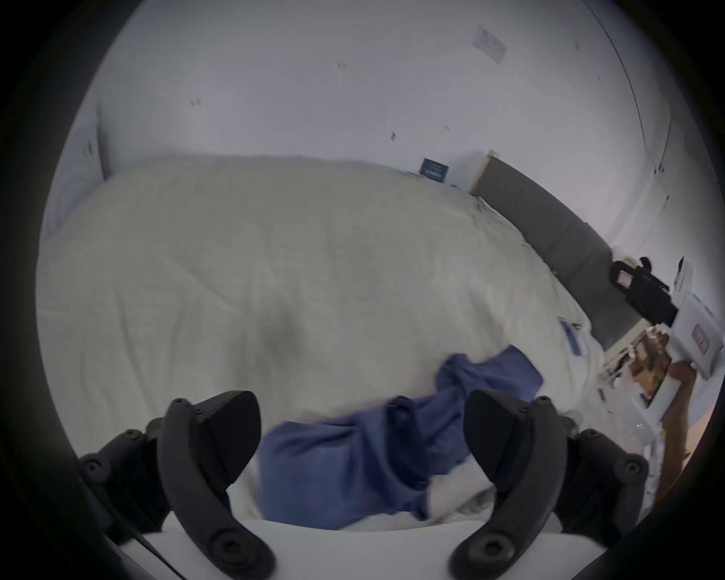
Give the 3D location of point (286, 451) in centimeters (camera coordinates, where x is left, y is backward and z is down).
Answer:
(7.8, -16.9, 16.4)

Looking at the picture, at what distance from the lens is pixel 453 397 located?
24.9 cm

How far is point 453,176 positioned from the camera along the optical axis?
44.03 inches

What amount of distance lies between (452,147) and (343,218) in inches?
37.70

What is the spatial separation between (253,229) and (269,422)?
0.363 meters

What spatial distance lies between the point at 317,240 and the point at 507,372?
430mm

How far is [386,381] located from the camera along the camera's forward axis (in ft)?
0.910

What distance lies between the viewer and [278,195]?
51.5 centimetres

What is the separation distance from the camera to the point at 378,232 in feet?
1.675

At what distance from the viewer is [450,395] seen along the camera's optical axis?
251mm

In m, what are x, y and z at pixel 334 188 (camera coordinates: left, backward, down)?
(0.090, -0.628, -0.326)

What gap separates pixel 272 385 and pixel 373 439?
13.5cm

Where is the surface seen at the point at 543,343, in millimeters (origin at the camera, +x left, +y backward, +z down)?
(-478, -424, 141)

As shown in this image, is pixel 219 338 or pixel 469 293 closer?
pixel 219 338

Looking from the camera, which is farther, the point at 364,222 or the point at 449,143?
the point at 449,143

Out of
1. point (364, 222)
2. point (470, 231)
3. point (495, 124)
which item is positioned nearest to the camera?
point (364, 222)

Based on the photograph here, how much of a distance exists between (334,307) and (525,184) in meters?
1.089

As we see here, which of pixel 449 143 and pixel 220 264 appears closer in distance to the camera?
pixel 220 264

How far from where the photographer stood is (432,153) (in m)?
0.984

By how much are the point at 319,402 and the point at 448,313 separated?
0.289 meters

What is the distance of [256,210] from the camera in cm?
44.1

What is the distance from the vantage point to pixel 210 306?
0.266 metres

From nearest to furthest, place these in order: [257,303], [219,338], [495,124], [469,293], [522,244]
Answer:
[219,338]
[257,303]
[469,293]
[522,244]
[495,124]
